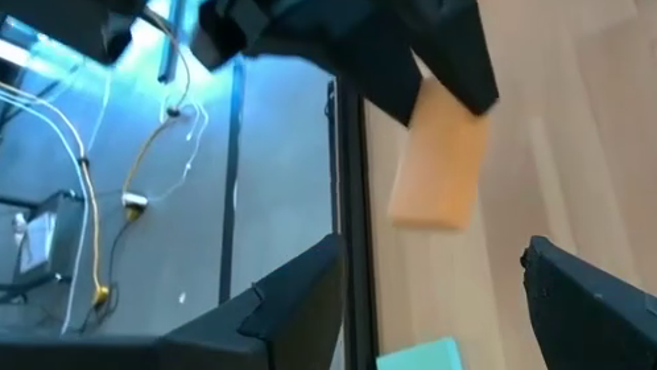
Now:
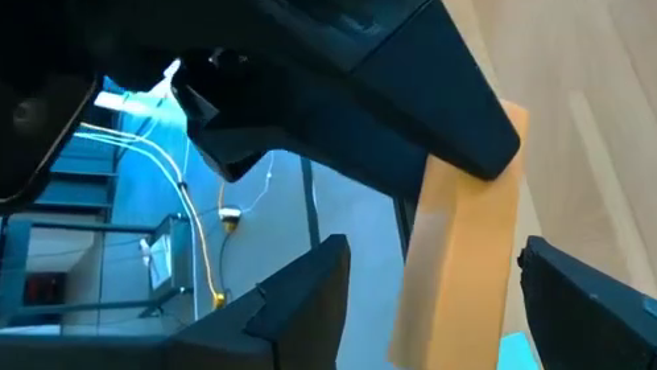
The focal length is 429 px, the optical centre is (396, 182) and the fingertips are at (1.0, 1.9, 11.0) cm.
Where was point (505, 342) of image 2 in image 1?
[435, 347]
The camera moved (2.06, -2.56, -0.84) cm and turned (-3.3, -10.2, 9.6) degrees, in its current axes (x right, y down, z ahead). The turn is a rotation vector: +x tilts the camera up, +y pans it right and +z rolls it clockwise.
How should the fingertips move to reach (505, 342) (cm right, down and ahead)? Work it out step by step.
Match in image 1: (435, 347)
Lens distortion: small
With the camera's turn undone = (435, 347) rotated by (3.3, 10.2, -9.6) degrees = (538, 310)
Parallax in x = 538 - 505 = 33 px
Pixels from centre = 538 - 396 = 142 px
Depth = (focal length · move right - pixels from centre · move ahead) / parallax = (429 · 2.06 - 142 · (-0.84)) / 33 = (883.74 - (-119.28)) / 33 = 1003.02 / 33 = 30.4 cm
Right of the camera = (x - centre x) · depth / focal length = (505 - 396) · 30.4 / 429 = 7.7 cm
Down from the camera = (y - centre y) · depth / focal length = (342 - 182) · 30.4 / 429 = 11.3 cm
From the fingertips = (right, down, depth) - fingertips = (7.7, 11.3, 30.4) - (1.0, 1.9, 11.0) = (6.7, 9.4, 19.4) cm
Is that point where the fingertips would close? no
